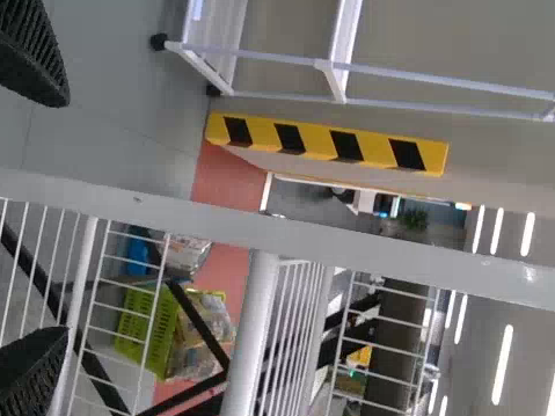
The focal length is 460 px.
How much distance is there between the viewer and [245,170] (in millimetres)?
1961

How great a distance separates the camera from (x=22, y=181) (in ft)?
0.731

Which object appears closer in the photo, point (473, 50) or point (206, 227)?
point (206, 227)

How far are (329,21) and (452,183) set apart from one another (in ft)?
2.166

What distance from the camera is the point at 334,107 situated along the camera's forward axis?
1.479 m

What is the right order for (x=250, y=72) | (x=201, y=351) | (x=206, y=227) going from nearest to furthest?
(x=206, y=227), (x=201, y=351), (x=250, y=72)

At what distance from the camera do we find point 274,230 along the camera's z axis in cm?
19.0

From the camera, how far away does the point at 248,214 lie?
194 mm

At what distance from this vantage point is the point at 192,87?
145.5 centimetres

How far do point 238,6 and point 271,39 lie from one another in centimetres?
15.4

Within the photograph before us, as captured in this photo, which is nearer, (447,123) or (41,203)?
(41,203)

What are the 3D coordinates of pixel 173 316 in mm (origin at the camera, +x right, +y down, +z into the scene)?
(-277, 289, 1188)

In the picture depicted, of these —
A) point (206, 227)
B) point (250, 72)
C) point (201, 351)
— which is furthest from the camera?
point (250, 72)

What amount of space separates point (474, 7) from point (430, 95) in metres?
0.308

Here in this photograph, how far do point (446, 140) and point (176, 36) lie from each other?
2.809 ft

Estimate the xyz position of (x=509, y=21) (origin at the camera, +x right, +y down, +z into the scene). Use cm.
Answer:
(67.7, -54.7, 137.7)

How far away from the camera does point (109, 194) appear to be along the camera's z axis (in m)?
0.211

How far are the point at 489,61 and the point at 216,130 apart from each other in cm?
87.1

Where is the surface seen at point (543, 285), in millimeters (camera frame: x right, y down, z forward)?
(95, 28, 167)

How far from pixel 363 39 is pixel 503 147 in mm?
538

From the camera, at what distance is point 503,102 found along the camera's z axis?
4.296ft

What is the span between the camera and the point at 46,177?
8.61 inches
